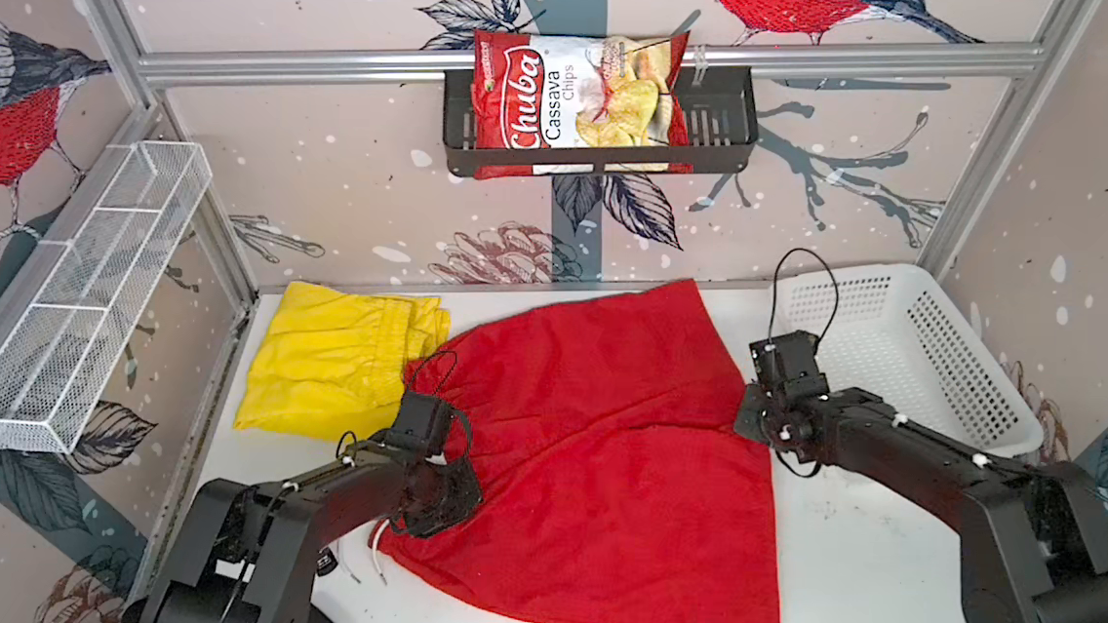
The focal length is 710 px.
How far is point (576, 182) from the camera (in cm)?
114.9
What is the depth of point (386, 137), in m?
1.074
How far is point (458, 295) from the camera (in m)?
1.265
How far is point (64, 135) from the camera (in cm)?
84.4
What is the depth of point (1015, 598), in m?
0.475
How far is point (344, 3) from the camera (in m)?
0.934
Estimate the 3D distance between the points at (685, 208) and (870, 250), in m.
0.345
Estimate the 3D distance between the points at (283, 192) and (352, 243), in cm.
14.3
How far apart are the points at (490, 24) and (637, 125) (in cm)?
25.0
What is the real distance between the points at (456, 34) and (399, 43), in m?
0.084
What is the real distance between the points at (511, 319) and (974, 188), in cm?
76.8
